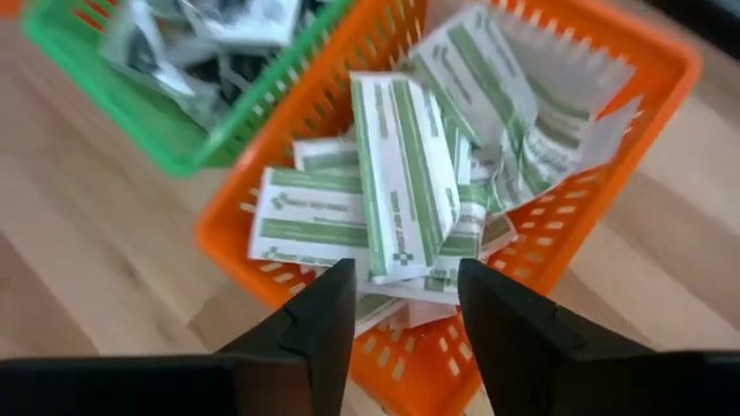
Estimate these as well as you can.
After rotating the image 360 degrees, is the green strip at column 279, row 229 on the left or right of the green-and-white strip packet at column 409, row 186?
left

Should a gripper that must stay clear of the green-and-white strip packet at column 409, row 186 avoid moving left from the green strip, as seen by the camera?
no

